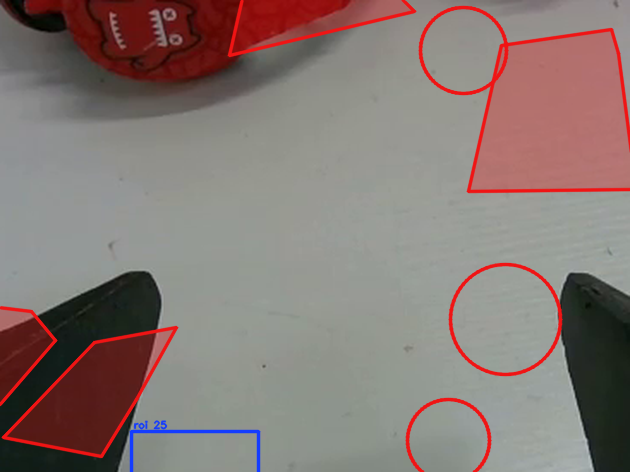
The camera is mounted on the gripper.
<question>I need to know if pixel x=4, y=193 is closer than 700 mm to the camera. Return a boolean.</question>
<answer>true</answer>
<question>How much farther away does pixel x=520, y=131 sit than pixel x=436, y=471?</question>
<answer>68 mm</answer>
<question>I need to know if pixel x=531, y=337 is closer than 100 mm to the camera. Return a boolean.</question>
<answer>false</answer>
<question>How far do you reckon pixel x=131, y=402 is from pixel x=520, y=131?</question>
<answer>204 mm</answer>
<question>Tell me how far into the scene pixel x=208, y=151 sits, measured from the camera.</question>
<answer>294 mm</answer>
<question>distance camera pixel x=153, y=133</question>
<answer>303 mm</answer>
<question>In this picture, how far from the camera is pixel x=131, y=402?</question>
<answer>143 mm</answer>
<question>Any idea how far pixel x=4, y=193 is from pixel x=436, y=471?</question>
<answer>209 mm</answer>
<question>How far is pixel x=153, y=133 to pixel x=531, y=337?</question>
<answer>183 mm</answer>
